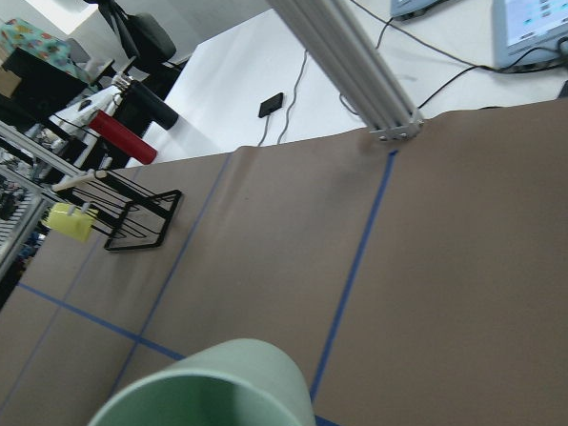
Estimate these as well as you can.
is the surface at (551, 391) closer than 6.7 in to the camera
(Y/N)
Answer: N
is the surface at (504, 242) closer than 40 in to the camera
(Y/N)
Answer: Y
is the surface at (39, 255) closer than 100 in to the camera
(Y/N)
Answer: Y
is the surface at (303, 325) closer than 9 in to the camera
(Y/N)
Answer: N
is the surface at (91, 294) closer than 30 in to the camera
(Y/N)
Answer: N
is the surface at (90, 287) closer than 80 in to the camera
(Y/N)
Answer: Y
